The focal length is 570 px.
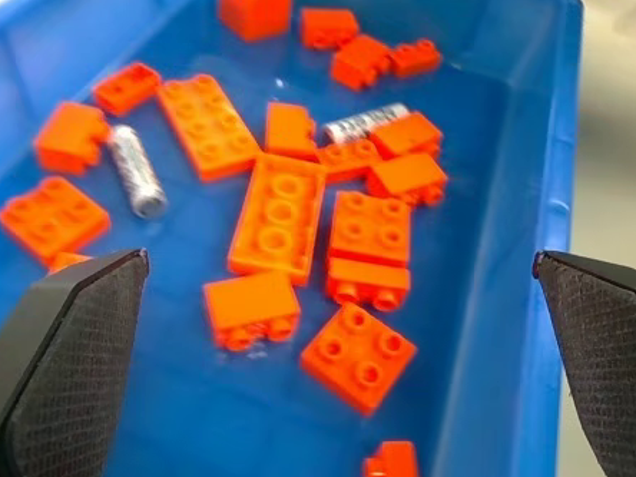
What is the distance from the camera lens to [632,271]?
0.086 meters

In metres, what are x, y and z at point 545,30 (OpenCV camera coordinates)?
(0.121, -0.111, 0.302)

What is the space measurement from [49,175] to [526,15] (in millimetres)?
259

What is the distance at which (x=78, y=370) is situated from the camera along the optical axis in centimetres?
6.9

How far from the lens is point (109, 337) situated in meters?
0.081

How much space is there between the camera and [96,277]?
0.260 feet

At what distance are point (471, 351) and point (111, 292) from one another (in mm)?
153

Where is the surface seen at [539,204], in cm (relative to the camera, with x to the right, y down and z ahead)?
(7.5, -1.2, 19.5)

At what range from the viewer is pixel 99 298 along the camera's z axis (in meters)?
0.078

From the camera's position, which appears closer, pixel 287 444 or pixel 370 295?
pixel 287 444

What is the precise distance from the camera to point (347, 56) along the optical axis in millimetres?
304

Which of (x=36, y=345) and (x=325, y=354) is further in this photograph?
(x=325, y=354)

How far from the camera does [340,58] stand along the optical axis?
0.993 ft

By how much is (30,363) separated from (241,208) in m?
0.183

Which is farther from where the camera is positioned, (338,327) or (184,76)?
(184,76)

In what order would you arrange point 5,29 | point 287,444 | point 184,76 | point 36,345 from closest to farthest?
1. point 36,345
2. point 287,444
3. point 5,29
4. point 184,76

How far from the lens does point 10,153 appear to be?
23.2 cm

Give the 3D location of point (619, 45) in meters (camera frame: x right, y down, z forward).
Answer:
(0.217, -0.139, 0.409)

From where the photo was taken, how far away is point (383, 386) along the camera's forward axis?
191mm

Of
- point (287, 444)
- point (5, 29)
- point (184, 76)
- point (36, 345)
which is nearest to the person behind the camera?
point (36, 345)

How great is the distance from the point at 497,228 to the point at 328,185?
7.5cm

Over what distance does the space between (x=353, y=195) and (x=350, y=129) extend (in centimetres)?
5.2
